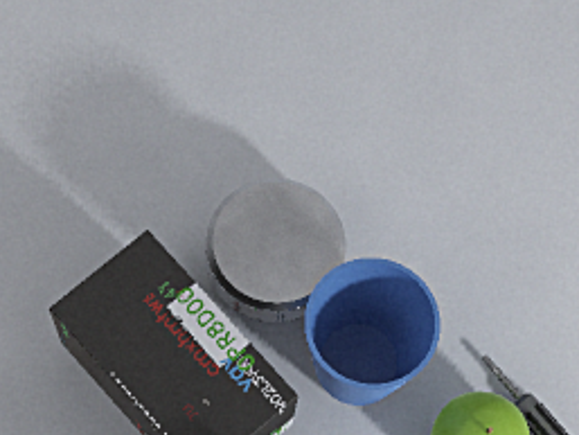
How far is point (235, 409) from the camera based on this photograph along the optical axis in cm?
88.4

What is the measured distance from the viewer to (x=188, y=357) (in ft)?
2.928

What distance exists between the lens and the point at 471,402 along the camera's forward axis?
3.037 ft

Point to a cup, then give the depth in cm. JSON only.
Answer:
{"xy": [370, 330], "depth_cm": 98.3}

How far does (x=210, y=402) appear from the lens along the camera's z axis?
0.885 m

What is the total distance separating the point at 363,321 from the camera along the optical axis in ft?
3.210

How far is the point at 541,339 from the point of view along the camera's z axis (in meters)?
0.990
